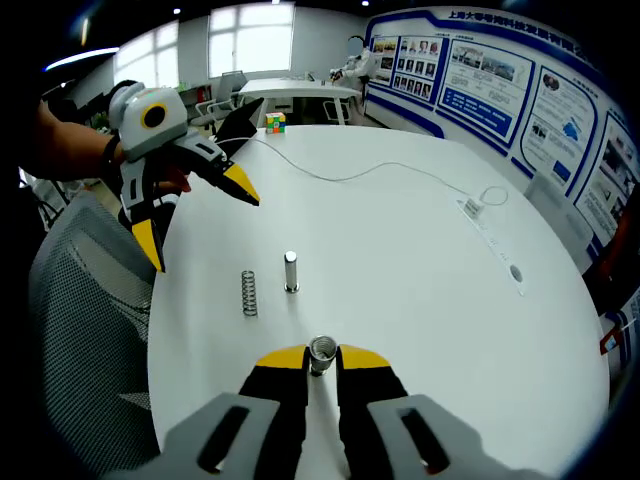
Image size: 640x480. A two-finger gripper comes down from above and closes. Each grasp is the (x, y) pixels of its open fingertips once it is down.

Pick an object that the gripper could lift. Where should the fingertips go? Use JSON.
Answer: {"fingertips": [[233, 296], [266, 293]]}

